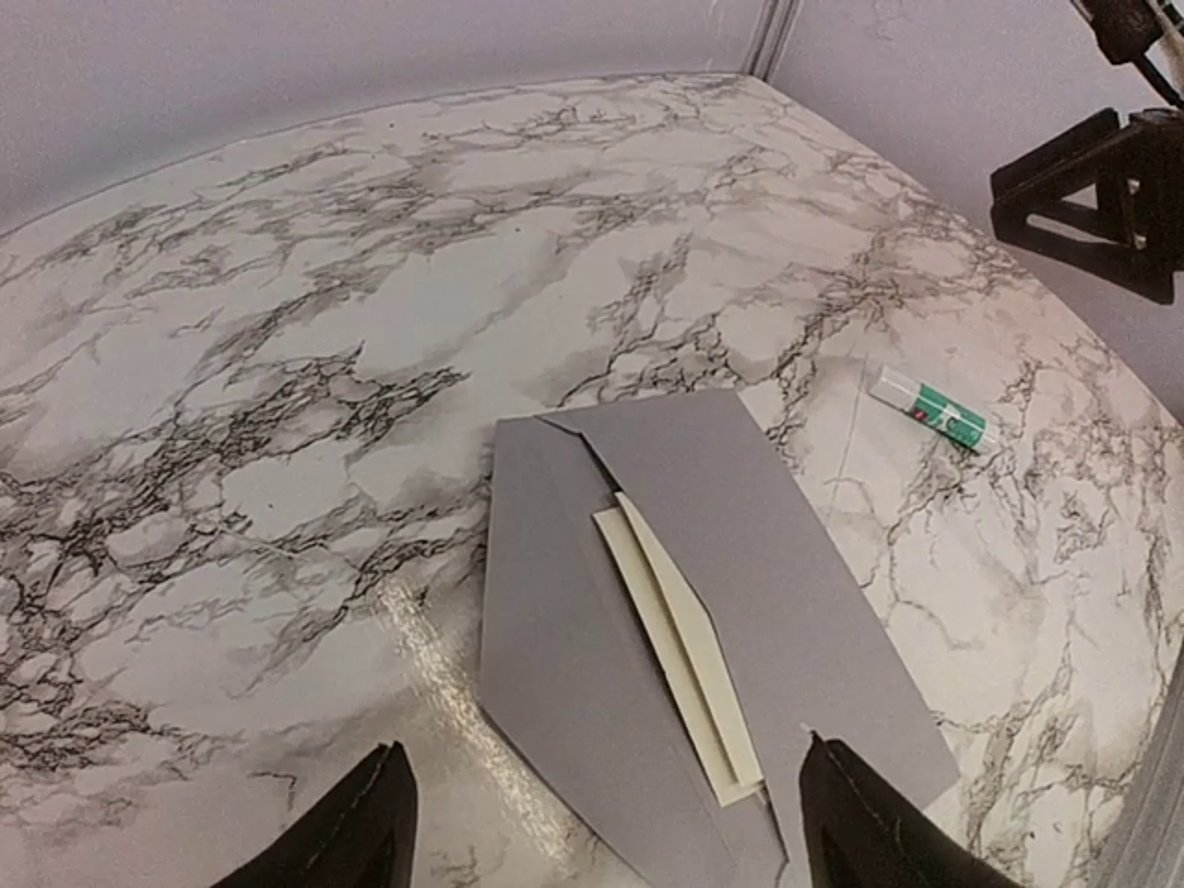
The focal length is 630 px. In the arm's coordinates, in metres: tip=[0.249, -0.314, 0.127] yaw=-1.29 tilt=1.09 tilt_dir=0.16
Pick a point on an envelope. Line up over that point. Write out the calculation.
Envelope: pixel (574, 689)
Where the gripper would land: (540, 823)
Error right in the image ~ 0.011 m
Error up in the image ~ 0.049 m
Image right, in the arm's axes = (cos(yaw), sin(yaw)) = (cos(-1.29), sin(-1.29)) = (0.277, -0.961)
Image up, in the arm's axes = (-sin(yaw), cos(yaw)) = (0.961, 0.277)
Move = error right * image right + error up * image up = 0.011 * (0.277, -0.961) + 0.049 * (0.961, 0.277) = (0.050, 0.003) m
New position = tip + move = (0.249, -0.314) + (0.050, 0.003) = (0.299, -0.311) m
Length of the move = sqrt(0.050**2 + 0.003**2) = 0.050 m
Lined up before moving (within 0.02 m)? 0.050 >= 0.02, so no
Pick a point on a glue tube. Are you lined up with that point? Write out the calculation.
Glue tube: pixel (898, 389)
Where the gripper would land: (540, 823)
Error right in the image ~ 0.190 m
Error up in the image ~ 0.210 m
Image right, in the arm's axes = (cos(yaw), sin(yaw)) = (cos(-1.29), sin(-1.29)) = (0.277, -0.961)
Image up, in the arm's axes = (-sin(yaw), cos(yaw)) = (0.961, 0.277)
Move = error right * image right + error up * image up = 0.190 * (0.277, -0.961) + 0.210 * (0.961, 0.277) = (0.254, -0.124) m
New position = tip + move = (0.249, -0.314) + (0.254, -0.124) = (0.503, -0.438) m
Length of the move = sqrt(0.254**2 + (-0.124)**2) = 0.283 m
Lined up (within 0.02 m)? 0.283 >= 0.02, so no
